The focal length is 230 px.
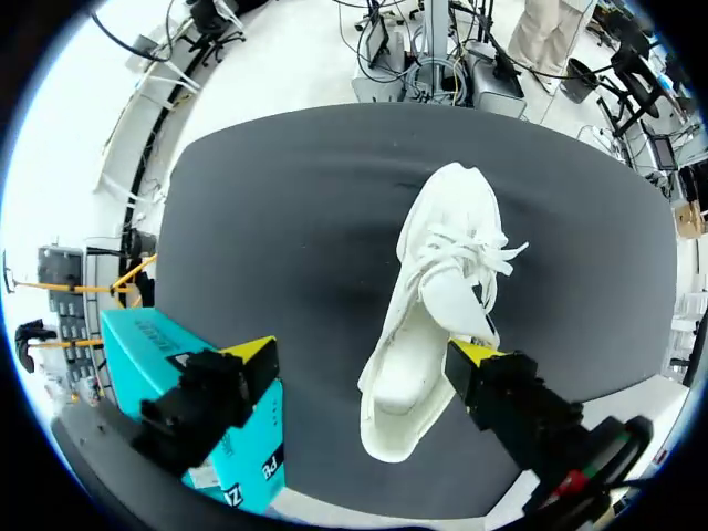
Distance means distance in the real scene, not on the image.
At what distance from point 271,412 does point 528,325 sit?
0.35 meters

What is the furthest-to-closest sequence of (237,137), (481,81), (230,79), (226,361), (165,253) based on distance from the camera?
(230,79)
(481,81)
(165,253)
(237,137)
(226,361)

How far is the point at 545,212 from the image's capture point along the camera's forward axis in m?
0.22

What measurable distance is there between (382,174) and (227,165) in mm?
278

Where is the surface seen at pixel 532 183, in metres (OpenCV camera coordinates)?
(0.221, -0.098, 0.225)

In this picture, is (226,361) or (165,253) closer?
(226,361)

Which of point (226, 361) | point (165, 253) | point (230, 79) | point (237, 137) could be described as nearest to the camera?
point (226, 361)

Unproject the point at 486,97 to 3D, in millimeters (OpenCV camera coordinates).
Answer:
(522, -668, 680)

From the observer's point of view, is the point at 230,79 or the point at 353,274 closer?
the point at 353,274

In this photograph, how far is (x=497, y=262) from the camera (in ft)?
0.52

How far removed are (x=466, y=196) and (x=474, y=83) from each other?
3.165ft

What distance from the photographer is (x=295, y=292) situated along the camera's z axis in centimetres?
28.9

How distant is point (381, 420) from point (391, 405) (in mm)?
18

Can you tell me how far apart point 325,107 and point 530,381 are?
15.22 inches

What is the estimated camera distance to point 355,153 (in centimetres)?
28.3

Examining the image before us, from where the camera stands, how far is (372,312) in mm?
264

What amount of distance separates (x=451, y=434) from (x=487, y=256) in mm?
244

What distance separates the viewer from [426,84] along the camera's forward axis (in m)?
0.84

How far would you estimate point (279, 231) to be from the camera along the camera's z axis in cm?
30.1

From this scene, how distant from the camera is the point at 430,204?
19.4cm

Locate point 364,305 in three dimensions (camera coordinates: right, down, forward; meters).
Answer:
(0.006, 0.053, 0.267)

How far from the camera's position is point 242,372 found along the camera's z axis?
0.215 ft
